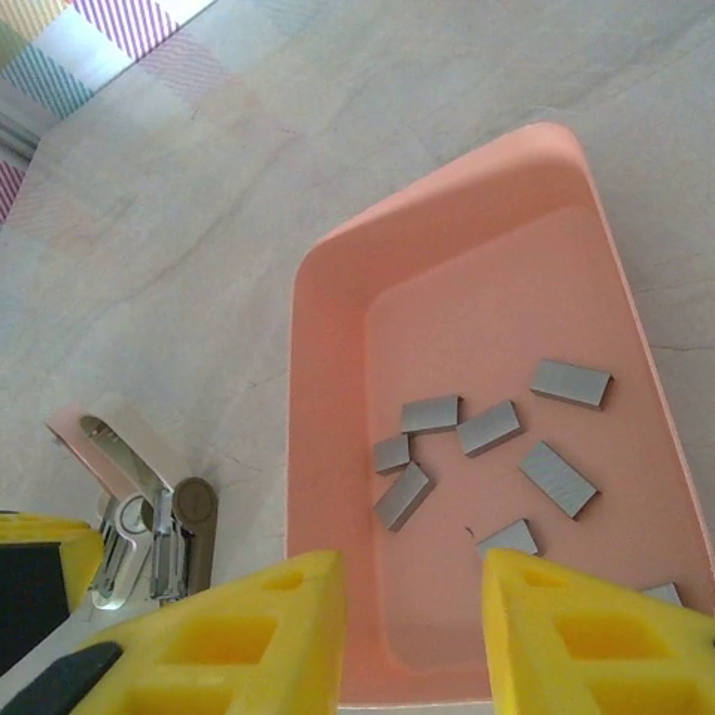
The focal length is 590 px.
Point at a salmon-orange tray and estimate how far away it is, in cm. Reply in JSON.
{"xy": [326, 374], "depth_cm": 24.8}
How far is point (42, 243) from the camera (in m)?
0.612
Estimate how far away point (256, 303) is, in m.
0.344
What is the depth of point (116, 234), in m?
0.506
